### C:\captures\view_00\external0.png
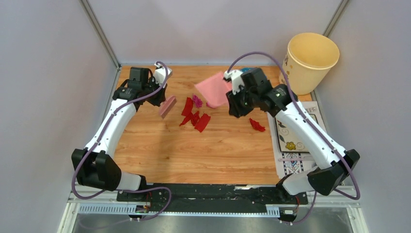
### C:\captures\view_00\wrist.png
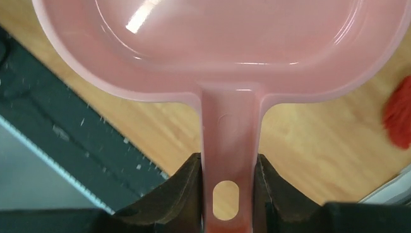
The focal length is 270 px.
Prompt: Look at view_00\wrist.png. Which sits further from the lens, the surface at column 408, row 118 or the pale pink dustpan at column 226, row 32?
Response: The surface at column 408, row 118

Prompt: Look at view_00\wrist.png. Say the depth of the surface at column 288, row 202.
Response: 7.6 centimetres

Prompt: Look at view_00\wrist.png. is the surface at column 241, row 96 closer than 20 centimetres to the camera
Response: Yes

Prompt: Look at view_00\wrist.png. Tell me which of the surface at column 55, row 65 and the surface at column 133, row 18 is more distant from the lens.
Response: The surface at column 55, row 65

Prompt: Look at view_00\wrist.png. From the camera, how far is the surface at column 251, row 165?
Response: 11.9 centimetres

